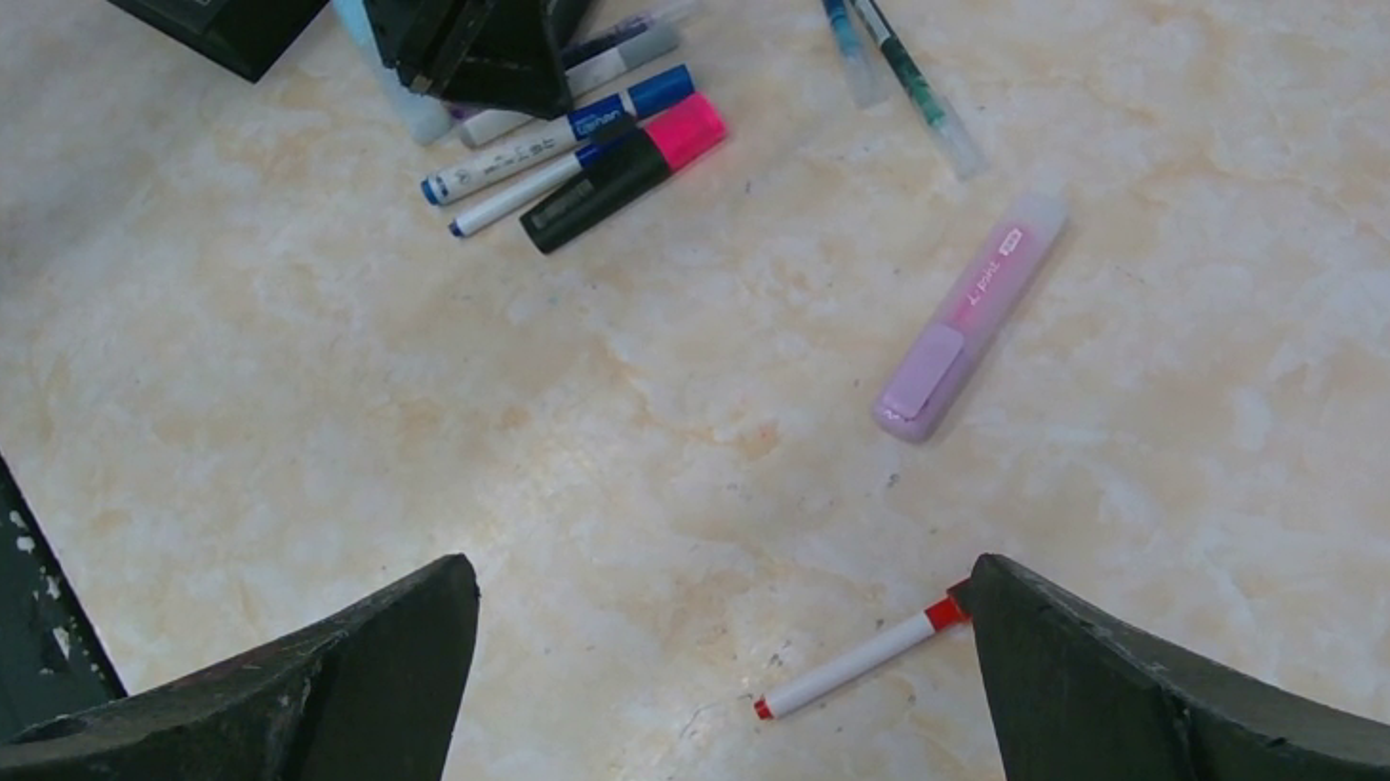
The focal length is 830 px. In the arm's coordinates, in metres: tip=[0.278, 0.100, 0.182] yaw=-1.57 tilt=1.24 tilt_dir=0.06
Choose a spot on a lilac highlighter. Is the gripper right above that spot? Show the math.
Lilac highlighter: pixel (920, 391)
Where the gripper would land: (811, 678)
Gap right in the picture ≈ 0.047 m
Gap up in the picture ≈ 0.104 m
Picture right, in the arm's axes = (cos(yaw), sin(yaw)) = (cos(-1.57), sin(-1.57)) = (0.001, -1.000)
Picture up, in the arm's axes = (-sin(yaw), cos(yaw)) = (1.000, 0.001)
Move = gap right × picture right + gap up × picture up = 0.047 × (0.001, -1.000) + 0.104 × (1.000, 0.001) = (0.104, -0.047) m
Target = tip + move = (0.278, 0.100) + (0.104, -0.047) = (0.382, 0.053) m
Distance to move = √(0.104² + (-0.047)²) = 0.114 m
Lined up (within 0.02 m)? 0.114 ≥ 0.02, so no
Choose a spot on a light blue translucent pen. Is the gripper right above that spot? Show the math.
Light blue translucent pen: pixel (865, 80)
Where the gripper would land: (811, 678)
Gap right in the picture ≈ 0.035 m
Gap up in the picture ≈ 0.273 m
Picture right, in the arm's axes = (cos(yaw), sin(yaw)) = (cos(-1.57), sin(-1.57)) = (0.001, -1.000)
Picture up, in the arm's axes = (-sin(yaw), cos(yaw)) = (1.000, 0.001)
Move = gap right × picture right + gap up × picture up = 0.035 × (0.001, -1.000) + 0.273 × (1.000, 0.001) = (0.273, -0.035) m
Target = tip + move = (0.278, 0.100) + (0.273, -0.035) = (0.551, 0.065) m
Distance to move = √(0.273² + (-0.035)²) = 0.275 m
Lined up (within 0.02 m)? 0.275 ≥ 0.02, so no
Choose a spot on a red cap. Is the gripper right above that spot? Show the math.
Red cap: pixel (686, 132)
Where the gripper would land: (811, 678)
Gap right in the picture ≈ -0.049 m
Gap up in the picture ≈ 0.247 m
Picture right, in the arm's axes = (cos(yaw), sin(yaw)) = (cos(-1.57), sin(-1.57)) = (0.001, -1.000)
Picture up, in the arm's axes = (-sin(yaw), cos(yaw)) = (1.000, 0.001)
Move = gap right × picture right + gap up × picture up = -0.049 × (0.001, -1.000) + 0.247 × (1.000, 0.001) = (0.247, 0.049) m
Target = tip + move = (0.278, 0.100) + (0.247, 0.049) = (0.525, 0.149) m
Distance to move = √(0.247² + 0.049²) = 0.252 m
Lined up (within 0.02 m)? 0.252 ≥ 0.02, so no
